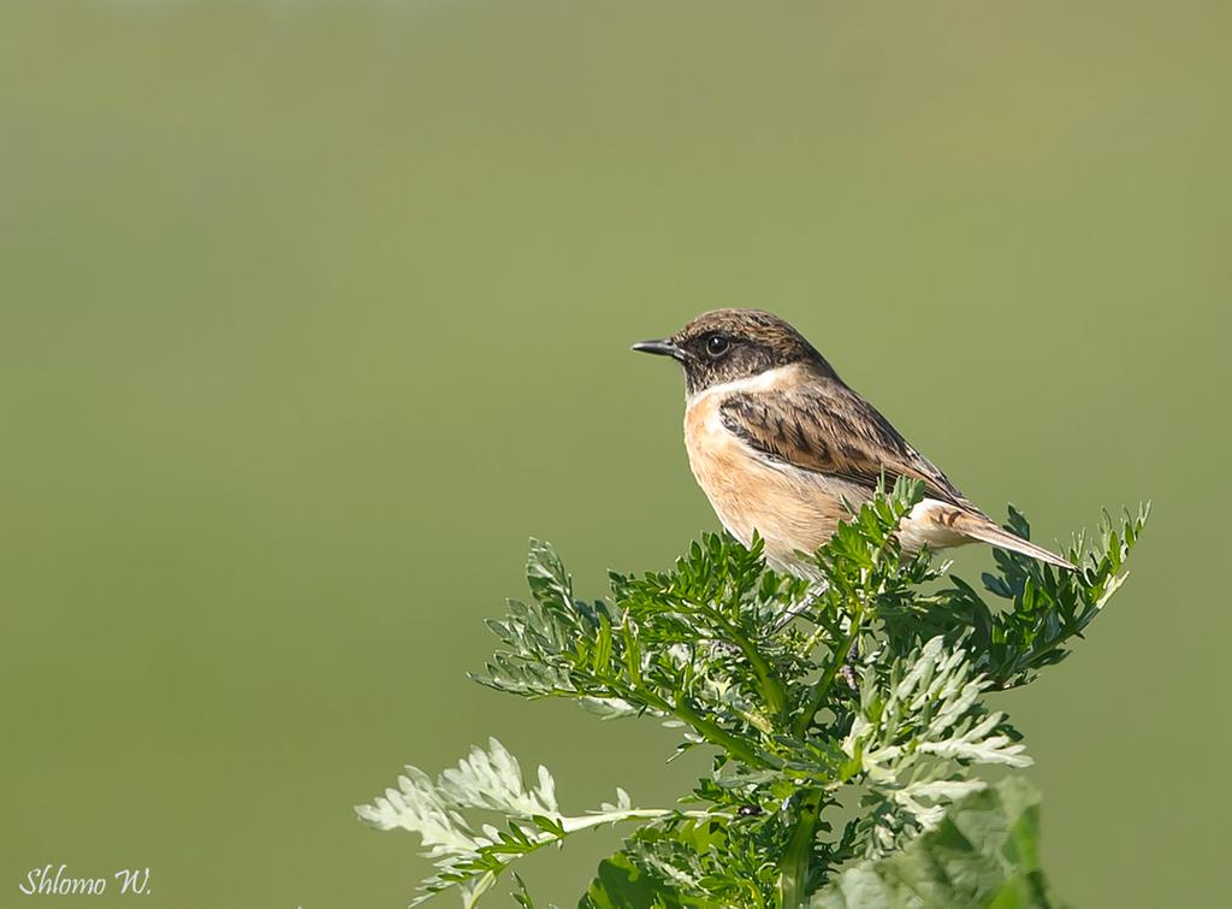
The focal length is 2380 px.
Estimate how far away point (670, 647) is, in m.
0.295
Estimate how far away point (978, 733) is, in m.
0.277
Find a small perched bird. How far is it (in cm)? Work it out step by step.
Location: (804, 443)
Edge pixels: (640, 343), (1073, 568)
Apparent size = sqrt((1073 - 640)^2 + (568 - 343)^2) = 488 px
Physical size ≈ 11.5 cm
Depth = focal length * physical size / apparent size = 2380 * 11.5 / 488 = 56.1 cm
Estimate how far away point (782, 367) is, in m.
0.580
